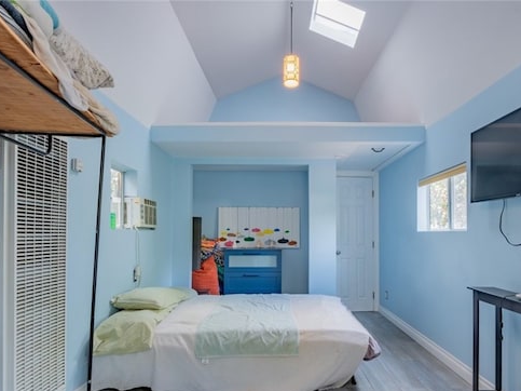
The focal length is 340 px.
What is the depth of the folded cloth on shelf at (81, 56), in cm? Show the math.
Edges: (55, 30), (113, 87)
True span ≈ 31.1 cm
Apparent span = sqrt((113 - 55)^2 + (87 - 30)^2) = 81 px
Depth = focal length * true span / apparent span = 340 * 31.1 / 81 = 130.5 cm
